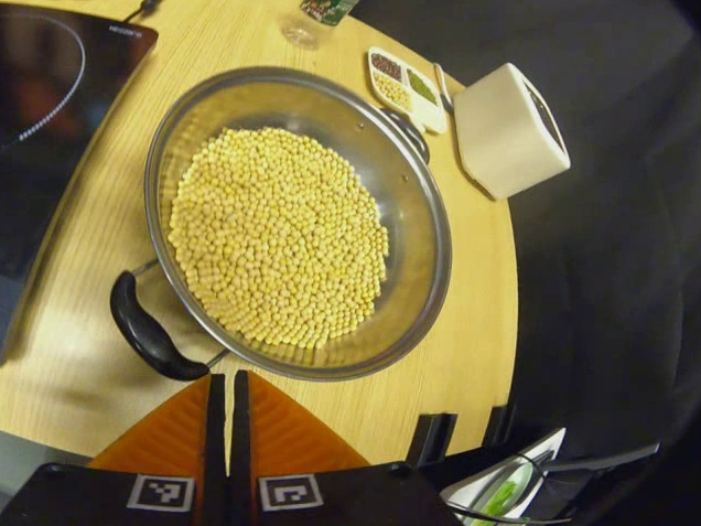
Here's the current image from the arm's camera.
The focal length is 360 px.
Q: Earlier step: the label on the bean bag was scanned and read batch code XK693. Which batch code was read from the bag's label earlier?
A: The batch code read from the label was XK693.
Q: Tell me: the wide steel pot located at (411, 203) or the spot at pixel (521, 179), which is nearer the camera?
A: The wide steel pot located at (411, 203).
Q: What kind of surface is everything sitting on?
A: A light wooden tabletop
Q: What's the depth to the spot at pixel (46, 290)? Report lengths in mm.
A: Roughly 138mm.
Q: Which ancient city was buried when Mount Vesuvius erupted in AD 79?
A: Pompeii was buried by the eruption of Mount Vesuvius in AD 79.
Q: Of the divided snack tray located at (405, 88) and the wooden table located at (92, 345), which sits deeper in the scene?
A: The divided snack tray.
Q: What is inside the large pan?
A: Small round yellowish beans
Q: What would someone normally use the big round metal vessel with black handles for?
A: Cooking food
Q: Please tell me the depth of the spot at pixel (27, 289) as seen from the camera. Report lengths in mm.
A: Roughly 111mm.
